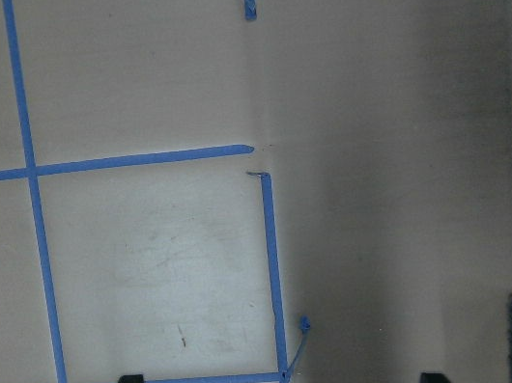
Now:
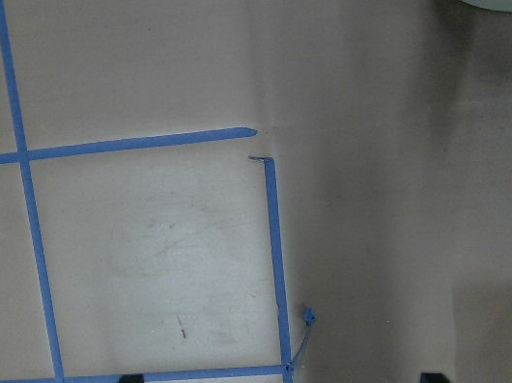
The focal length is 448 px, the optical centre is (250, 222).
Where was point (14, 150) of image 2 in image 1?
[23, 166]
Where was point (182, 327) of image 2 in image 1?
[182, 336]
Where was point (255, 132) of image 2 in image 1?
[252, 149]
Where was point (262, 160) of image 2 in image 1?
[259, 175]
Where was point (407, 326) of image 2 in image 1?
[398, 334]
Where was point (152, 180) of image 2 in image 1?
[154, 195]
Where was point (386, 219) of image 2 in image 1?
[378, 231]
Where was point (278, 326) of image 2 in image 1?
[275, 334]
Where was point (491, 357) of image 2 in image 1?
[479, 363]
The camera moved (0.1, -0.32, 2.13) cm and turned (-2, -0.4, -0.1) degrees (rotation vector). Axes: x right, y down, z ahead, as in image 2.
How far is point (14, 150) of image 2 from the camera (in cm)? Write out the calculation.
In image 1: (23, 166)
Lens distortion: small
Corrected for the turn = (23, 166) rotated by (2, 0.4, 0.1) degrees = (26, 150)
Shift in x = 26 − 14 = 12 px
Pixels from centre = 26 − 250 = -224 px
Depth = (focal length × move right − pixels from centre × move ahead) ÷ shift = (448 × 0.1 − (-224) × 2.13) ÷ 12 = (44.8 − (-477.12)) ÷ 12 = 521.92 ÷ 12 = 43.5 cm
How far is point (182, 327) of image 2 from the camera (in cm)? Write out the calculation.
In image 1: (182, 336)
Lens distortion: small
Corrected for the turn = (182, 336) rotated by (2, 0.4, 0.1) degrees = (186, 319)
Shift in y = 319 − 327 = -8 px, too small to triangulate
Depth ≈ 45.6 cm
